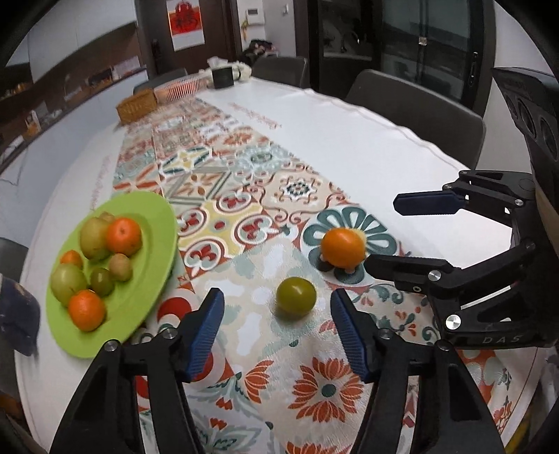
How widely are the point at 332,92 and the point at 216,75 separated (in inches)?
61.28

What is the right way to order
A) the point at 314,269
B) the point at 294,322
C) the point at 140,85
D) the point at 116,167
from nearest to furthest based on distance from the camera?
1. the point at 294,322
2. the point at 314,269
3. the point at 116,167
4. the point at 140,85

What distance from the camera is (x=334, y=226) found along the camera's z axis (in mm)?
209

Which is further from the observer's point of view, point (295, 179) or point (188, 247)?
point (295, 179)

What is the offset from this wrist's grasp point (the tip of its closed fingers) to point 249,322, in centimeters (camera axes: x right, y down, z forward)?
(-2.1, 3.0, 2.4)

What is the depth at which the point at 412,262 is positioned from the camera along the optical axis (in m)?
0.10

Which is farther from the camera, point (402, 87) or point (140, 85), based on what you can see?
point (140, 85)

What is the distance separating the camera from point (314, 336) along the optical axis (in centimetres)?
14.5

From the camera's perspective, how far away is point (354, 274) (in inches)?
6.85

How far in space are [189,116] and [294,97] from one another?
0.991 ft

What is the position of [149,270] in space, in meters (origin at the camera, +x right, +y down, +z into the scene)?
(-0.118, 0.031, 0.172)

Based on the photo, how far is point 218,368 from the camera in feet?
0.43

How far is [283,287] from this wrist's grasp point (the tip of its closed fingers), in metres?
0.02

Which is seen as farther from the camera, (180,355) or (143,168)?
(143,168)

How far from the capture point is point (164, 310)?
16.2 cm

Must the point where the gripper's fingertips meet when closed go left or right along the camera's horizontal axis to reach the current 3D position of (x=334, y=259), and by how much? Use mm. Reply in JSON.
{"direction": "right", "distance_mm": 46}

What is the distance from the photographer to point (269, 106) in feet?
1.54

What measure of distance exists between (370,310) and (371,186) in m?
0.16

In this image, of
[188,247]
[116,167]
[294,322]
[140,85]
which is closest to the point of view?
[294,322]

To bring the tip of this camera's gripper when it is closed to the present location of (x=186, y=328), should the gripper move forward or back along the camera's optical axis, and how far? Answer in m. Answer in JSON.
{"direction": "back", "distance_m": 0.049}

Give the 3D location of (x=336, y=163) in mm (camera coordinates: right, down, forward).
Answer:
(84, -103, 281)

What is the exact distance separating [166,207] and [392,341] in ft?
0.77

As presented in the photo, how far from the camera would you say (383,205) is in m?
0.23

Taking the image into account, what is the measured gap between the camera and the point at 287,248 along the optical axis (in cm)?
19.6

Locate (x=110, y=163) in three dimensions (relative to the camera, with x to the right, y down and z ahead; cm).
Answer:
(-40.1, -17.9, 37.9)

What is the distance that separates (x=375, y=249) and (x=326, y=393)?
13.3cm

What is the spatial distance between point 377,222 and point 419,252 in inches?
2.19
